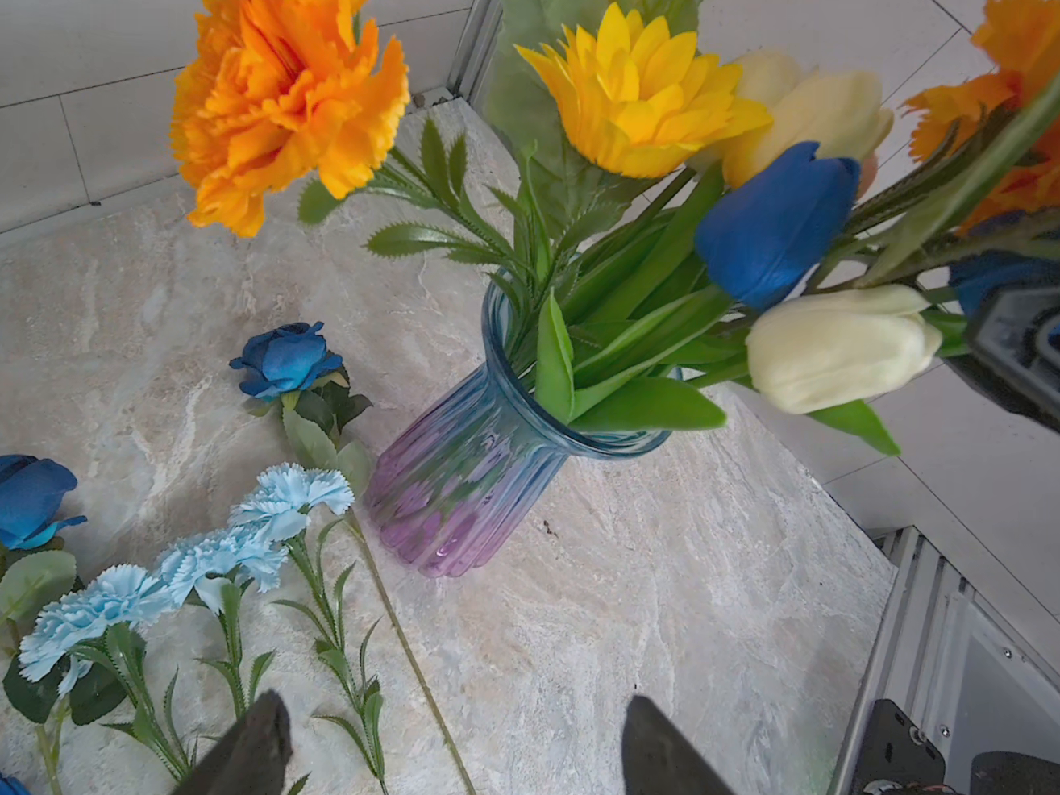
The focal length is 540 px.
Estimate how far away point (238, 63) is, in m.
0.113
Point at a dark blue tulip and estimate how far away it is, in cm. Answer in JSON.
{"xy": [775, 225], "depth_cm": 15.2}
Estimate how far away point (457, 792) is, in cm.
33.5
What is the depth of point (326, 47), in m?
0.108
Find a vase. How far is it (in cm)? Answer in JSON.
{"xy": [458, 480], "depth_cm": 30.4}
